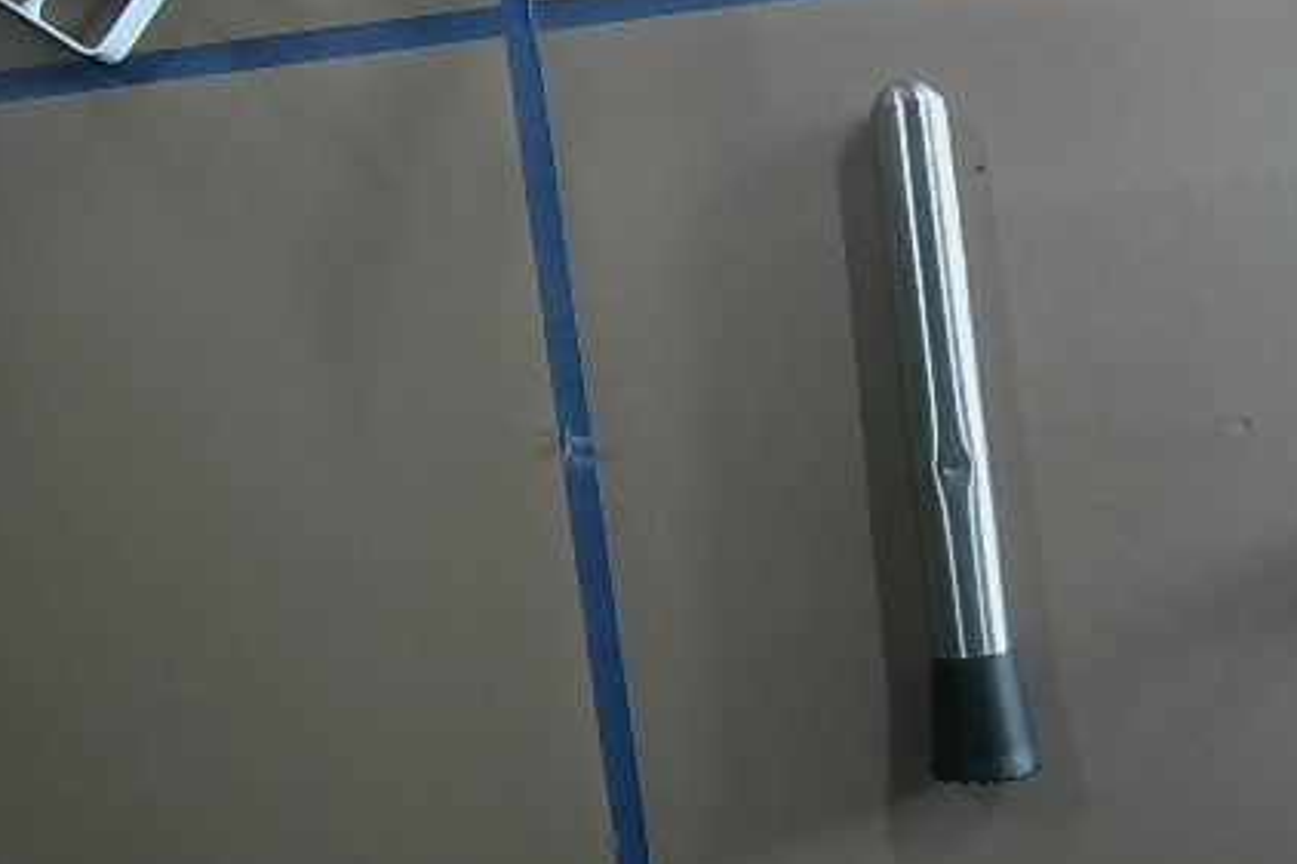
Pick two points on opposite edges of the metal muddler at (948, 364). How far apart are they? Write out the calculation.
Real size ≈ 20.6 cm
Edge pixels: (923, 83), (986, 781)
Apparent size = sqrt((986 - 923)^2 + (781 - 83)^2) = 701 px
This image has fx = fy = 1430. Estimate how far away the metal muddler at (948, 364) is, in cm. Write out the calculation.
Depth = focal length * real size / apparent size = 1430 * 20.6 / 701 = 42.0 cm
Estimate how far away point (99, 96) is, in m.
0.435
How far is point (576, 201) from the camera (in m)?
0.442
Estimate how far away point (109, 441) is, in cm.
42.7
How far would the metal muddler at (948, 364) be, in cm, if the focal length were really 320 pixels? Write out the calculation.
Depth = focal length * real size / apparent size = 320 * 20.6 / 701 = 9.4 cm
